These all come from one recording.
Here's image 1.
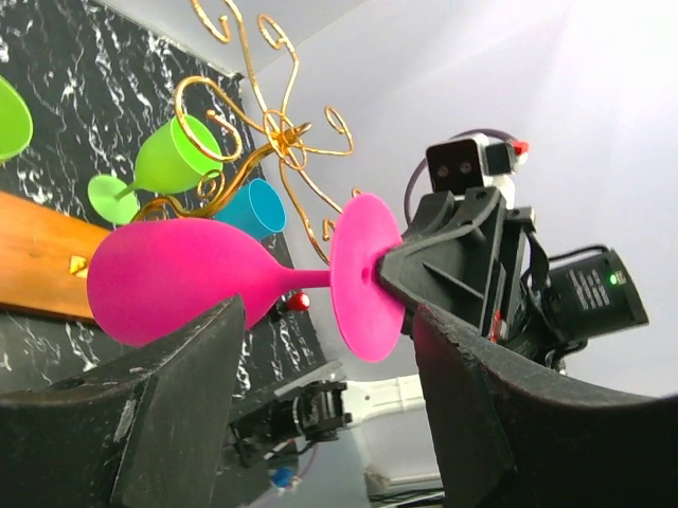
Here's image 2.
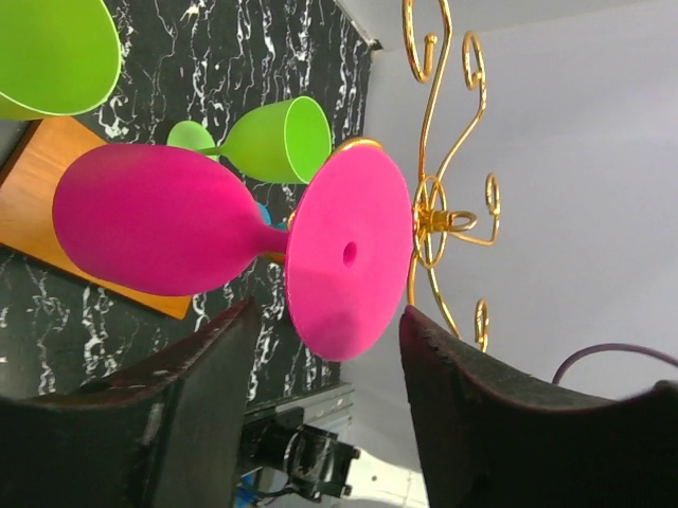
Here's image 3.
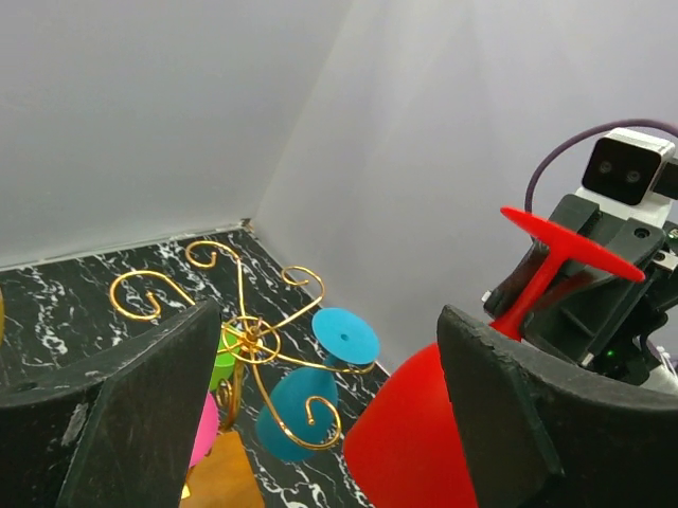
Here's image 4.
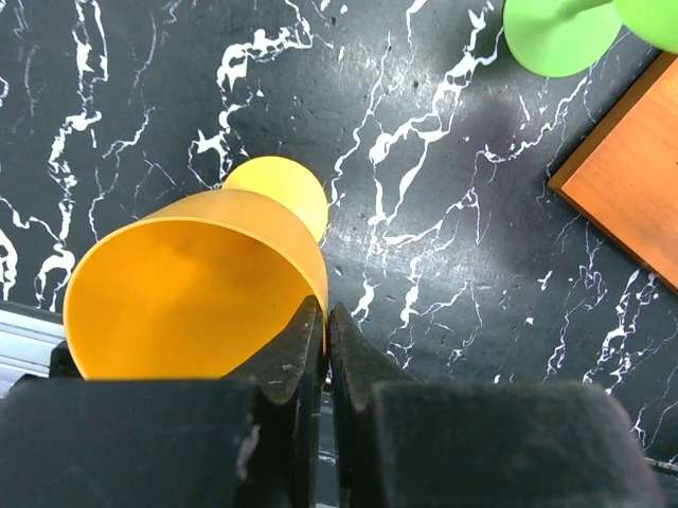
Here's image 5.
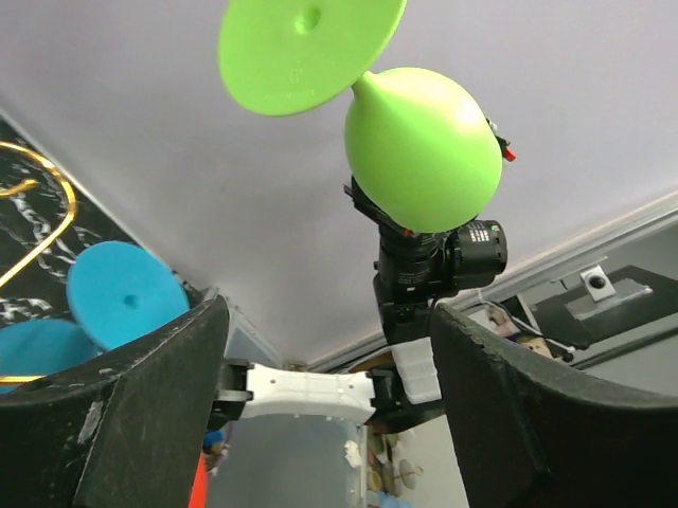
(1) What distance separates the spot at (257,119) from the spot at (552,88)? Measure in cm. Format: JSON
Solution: {"result_cm": 43.4}
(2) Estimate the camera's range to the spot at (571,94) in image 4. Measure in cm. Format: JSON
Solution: {"result_cm": 26.6}
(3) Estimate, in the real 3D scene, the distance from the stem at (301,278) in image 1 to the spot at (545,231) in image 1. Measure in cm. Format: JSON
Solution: {"result_cm": 68.3}
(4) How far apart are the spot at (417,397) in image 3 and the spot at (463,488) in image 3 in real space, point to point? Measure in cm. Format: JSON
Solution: {"result_cm": 4.6}
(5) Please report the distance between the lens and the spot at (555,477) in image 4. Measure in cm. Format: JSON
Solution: {"result_cm": 2.9}
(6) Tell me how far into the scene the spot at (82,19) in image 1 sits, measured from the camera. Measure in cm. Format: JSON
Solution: {"result_cm": 64.3}
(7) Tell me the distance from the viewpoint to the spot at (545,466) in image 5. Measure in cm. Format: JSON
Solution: {"result_cm": 6.7}
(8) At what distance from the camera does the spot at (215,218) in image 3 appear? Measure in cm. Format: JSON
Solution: {"result_cm": 107.0}
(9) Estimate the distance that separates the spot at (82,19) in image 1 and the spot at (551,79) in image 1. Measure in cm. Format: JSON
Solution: {"result_cm": 79.6}
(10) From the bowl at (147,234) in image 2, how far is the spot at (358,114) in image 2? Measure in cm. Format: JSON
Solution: {"result_cm": 74.1}
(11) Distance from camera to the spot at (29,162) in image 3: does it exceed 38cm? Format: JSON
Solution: {"result": true}
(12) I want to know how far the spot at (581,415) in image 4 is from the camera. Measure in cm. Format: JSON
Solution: {"result_cm": 3.2}
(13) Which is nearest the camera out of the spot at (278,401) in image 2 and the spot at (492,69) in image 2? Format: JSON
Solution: {"result": "spot at (278,401) in image 2"}
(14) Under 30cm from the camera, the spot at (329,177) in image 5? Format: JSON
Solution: {"result": false}
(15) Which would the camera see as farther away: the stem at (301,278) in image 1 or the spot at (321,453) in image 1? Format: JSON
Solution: {"result": "spot at (321,453) in image 1"}
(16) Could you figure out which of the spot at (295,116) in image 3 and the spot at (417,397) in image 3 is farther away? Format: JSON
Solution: {"result": "spot at (295,116) in image 3"}
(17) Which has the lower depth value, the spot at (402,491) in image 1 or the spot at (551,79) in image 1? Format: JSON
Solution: {"result": "spot at (551,79) in image 1"}
